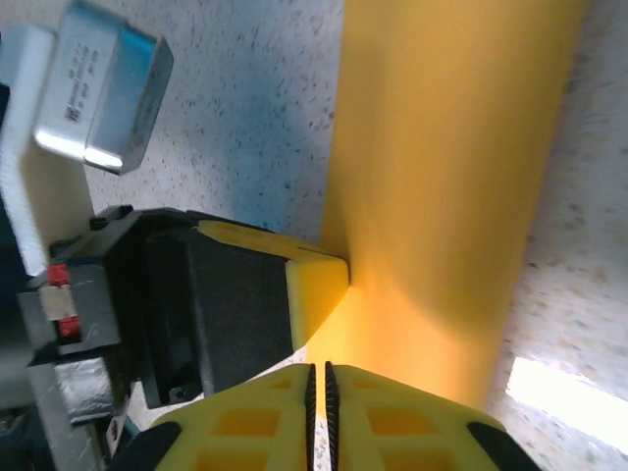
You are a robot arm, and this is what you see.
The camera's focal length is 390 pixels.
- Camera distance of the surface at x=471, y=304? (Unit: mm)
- About 126 mm.
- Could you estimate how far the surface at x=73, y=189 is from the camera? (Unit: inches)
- About 5.2 in.
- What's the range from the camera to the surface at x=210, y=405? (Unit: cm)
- About 6.8 cm.
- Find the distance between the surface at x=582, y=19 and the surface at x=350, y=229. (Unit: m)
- About 0.097 m.
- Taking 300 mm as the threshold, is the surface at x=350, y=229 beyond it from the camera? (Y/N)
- N.
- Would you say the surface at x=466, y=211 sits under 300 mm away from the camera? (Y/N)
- Y.
